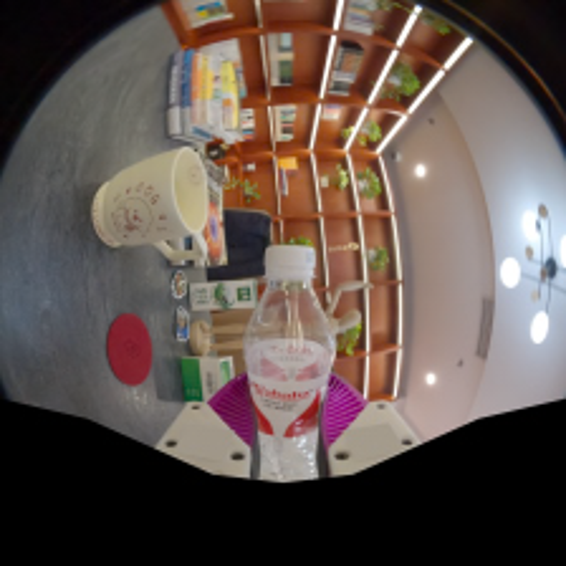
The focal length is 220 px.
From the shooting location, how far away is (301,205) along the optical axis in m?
2.385

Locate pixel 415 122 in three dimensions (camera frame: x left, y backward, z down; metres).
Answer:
(-1.381, -1.498, -1.672)

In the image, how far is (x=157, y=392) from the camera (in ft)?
0.789

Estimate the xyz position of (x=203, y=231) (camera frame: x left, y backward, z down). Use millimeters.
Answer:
(145, -374, -92)

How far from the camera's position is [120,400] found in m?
0.160

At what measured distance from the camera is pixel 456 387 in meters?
1.398

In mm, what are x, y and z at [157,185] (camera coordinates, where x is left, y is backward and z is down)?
(98, -139, -75)

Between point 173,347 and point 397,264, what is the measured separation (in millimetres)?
2439

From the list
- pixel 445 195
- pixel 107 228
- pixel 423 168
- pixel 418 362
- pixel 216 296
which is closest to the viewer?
pixel 107 228

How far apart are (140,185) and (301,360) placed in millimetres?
175

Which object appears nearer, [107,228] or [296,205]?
[107,228]

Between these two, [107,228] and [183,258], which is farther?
[183,258]

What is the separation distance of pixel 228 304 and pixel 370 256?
215.4 centimetres

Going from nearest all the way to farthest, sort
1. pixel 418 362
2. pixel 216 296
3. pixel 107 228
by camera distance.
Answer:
1. pixel 107 228
2. pixel 216 296
3. pixel 418 362

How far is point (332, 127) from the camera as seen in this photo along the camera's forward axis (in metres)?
1.959

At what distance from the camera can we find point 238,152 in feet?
7.063

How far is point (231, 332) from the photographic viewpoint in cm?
41.7

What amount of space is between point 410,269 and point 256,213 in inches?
80.33

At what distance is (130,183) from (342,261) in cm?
237.5

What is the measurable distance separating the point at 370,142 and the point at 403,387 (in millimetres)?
3177

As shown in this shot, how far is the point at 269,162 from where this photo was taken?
2360mm

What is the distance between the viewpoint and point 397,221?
7.337 feet

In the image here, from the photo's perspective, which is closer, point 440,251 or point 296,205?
point 440,251
